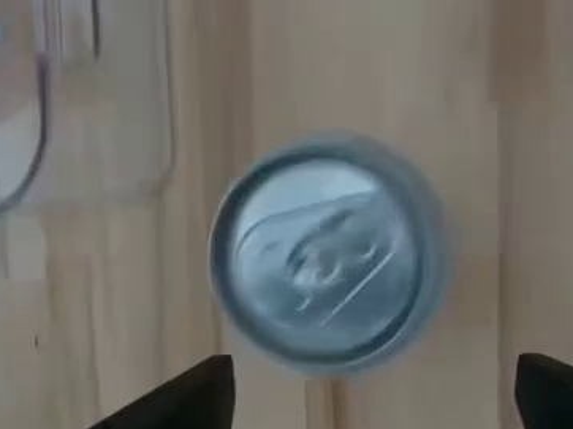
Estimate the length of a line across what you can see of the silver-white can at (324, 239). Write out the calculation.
Physical span ≈ 5.8 cm
Edges: (307, 141), (347, 370)
Span in the image = √((347 - 307)² + (370 - 141)²) = 232 px
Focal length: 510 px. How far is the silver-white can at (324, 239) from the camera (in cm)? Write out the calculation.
Depth = focal length × physical span / span in the image = 510 × 5.8 / 232 = 12.8 cm
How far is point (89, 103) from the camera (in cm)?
25.9
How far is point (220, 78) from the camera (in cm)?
24.6
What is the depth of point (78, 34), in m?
0.256
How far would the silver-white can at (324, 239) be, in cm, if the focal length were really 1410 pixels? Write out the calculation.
Depth = focal length × physical span / span in the image = 1410 × 5.8 / 232 = 35.2 cm
